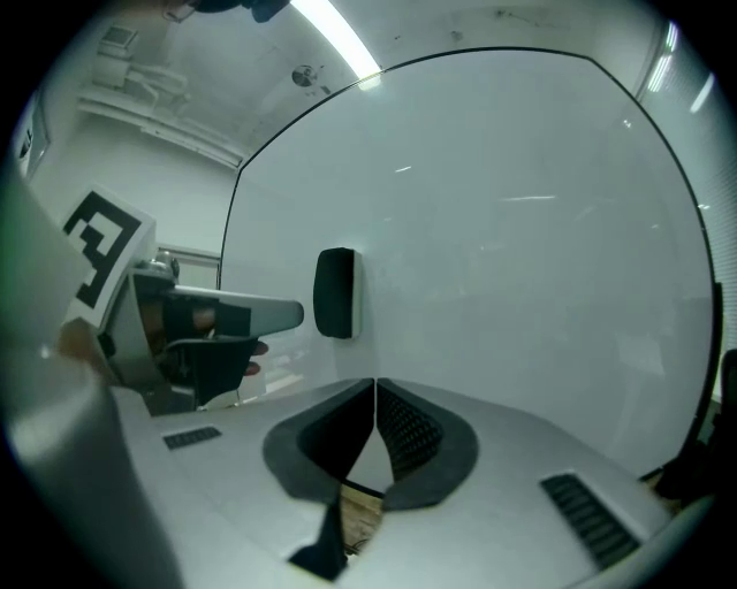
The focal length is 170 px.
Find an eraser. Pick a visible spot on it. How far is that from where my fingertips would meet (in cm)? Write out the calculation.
Where the fingertips would meet: pixel (360, 374), depth ~ 10.7 cm
Eraser: pixel (336, 291), depth ~ 20.3 cm
Forward = object depth - fingertip depth = 20.3 - 10.7 = 9.6 cm
Right of the fingertips ~ -3.4 cm
Down from the fingertips ~ -5.4 cm
Distance = sqrt(forward**2 + right**2 + down**2) = sqrt(9.6**2 + (-3.4)**2 + (-5.4)**2) = 11.5 cm
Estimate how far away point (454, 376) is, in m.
0.16
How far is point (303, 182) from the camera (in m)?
0.30
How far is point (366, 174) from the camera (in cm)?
23.0
